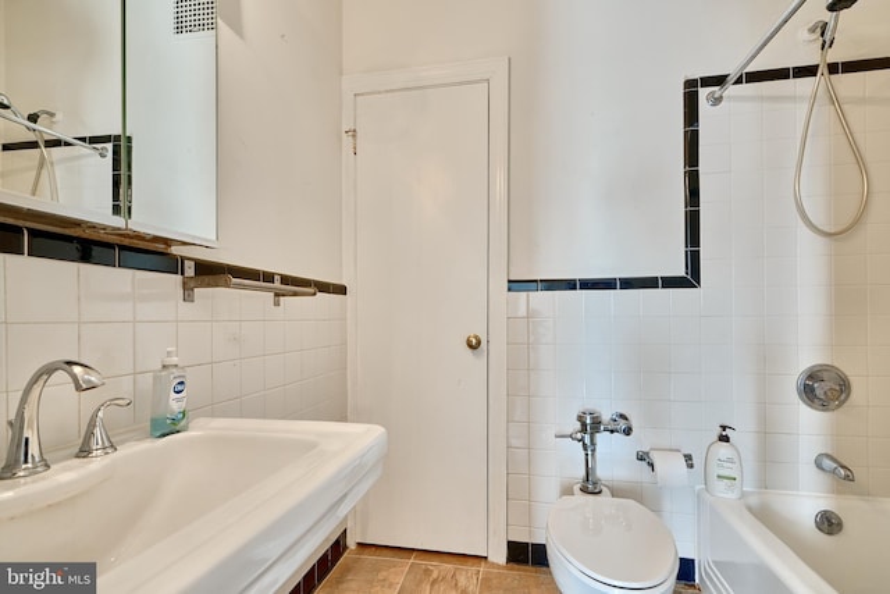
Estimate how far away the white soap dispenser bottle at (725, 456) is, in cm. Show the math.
Opposite edges: (723, 424), (723, 497)
Actual span: about 25.8 cm
Span in the image = 497 - 424 = 73 px
Focal length: about 420 px
Distance = focal length * actual span / span in the image = 420 * 25.8 / 73 = 148.4 cm
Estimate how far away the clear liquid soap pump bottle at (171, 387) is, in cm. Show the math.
Opposite edges: (168, 348), (168, 435)
Actual span: about 17.3 cm
Span in the image = 435 - 348 = 87 px
Distance = focal length * actual span / span in the image = 420 * 17.3 / 87 = 83.5 cm
